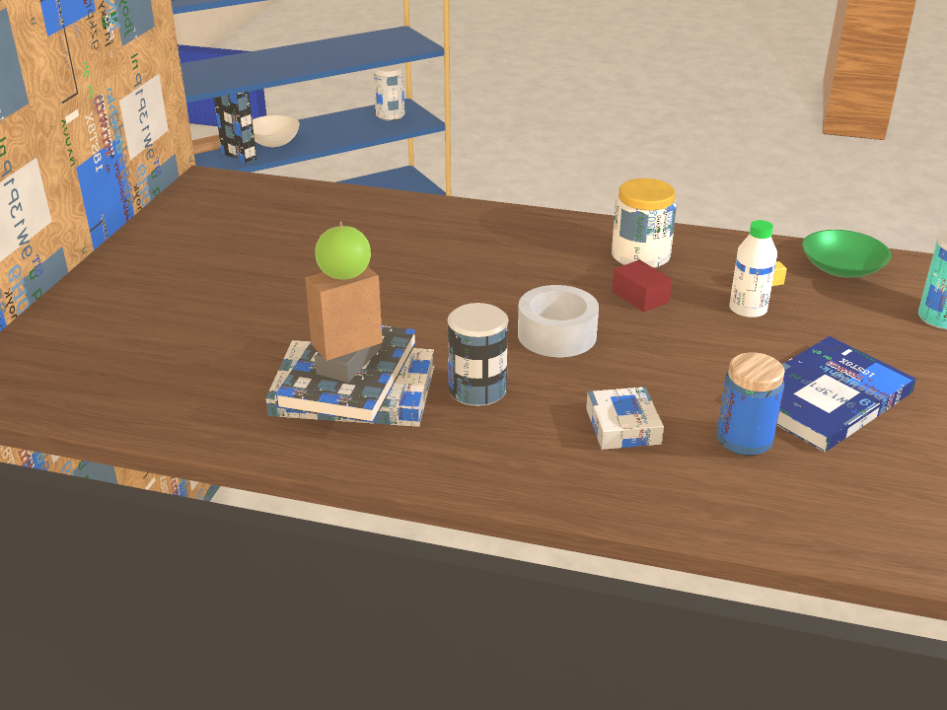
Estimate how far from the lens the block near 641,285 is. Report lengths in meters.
It's roughly 1.54 m from the lens.
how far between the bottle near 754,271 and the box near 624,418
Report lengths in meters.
Straight line: 0.34 m.
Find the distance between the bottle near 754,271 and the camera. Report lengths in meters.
About 1.50 m.
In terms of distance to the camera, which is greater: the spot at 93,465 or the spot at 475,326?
The spot at 93,465 lies farther out.
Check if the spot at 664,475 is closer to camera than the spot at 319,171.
Yep.
